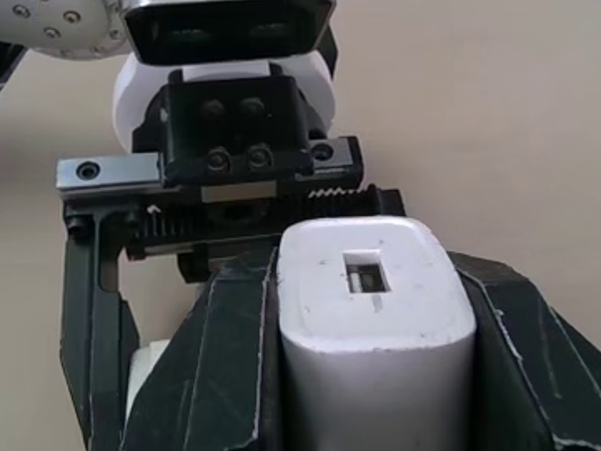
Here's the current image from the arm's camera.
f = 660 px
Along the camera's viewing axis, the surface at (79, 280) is 6 in out.
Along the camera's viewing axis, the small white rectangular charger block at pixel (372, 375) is 3 in out.
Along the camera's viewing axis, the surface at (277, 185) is 6 in out.
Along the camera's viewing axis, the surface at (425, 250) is 3 in out.
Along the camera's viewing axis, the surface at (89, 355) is 6 in out.
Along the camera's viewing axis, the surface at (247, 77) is 7 in out.
